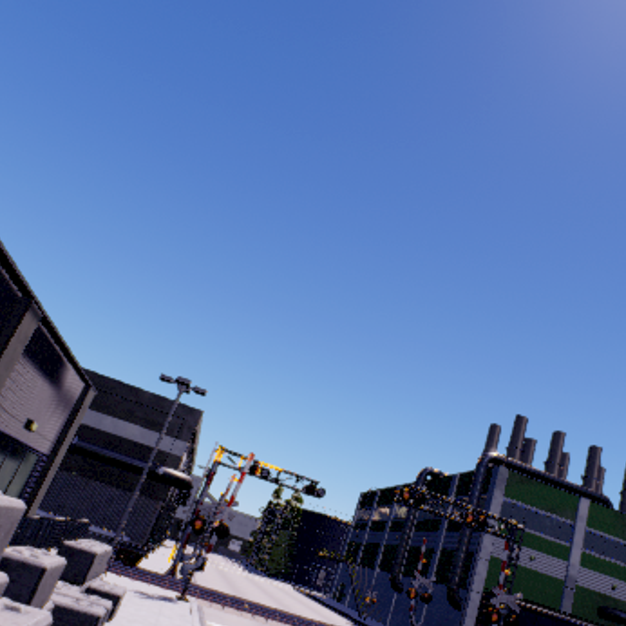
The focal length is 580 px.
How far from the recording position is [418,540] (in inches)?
2160

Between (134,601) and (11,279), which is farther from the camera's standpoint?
(134,601)

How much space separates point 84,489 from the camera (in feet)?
114

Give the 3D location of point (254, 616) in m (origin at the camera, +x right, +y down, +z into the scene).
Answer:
(-2.96, 16.17, 29.68)

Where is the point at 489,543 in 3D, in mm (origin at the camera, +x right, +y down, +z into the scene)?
(13943, 18251, 42218)

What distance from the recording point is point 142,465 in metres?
38.7

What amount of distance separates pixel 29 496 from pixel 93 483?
17.3 metres

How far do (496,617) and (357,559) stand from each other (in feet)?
145

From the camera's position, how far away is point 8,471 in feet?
53.5

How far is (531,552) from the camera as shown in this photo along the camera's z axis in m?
42.8

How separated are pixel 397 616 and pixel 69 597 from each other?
46.5 meters

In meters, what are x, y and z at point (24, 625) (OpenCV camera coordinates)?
(-2.73, 3.05, 5.71)

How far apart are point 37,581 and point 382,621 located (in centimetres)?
5334

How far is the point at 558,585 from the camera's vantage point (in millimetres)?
42280

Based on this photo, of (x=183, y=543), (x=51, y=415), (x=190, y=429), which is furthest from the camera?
(x=190, y=429)

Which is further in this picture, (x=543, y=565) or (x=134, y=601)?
(x=543, y=565)

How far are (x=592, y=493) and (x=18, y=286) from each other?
4838cm

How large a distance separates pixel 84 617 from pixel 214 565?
69.5 m

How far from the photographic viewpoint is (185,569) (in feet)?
89.8

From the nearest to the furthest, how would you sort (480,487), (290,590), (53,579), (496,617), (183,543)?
(53,579) < (496,617) < (183,543) < (480,487) < (290,590)

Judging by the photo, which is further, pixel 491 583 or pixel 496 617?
pixel 491 583

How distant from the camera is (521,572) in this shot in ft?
138

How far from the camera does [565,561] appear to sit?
4306 cm
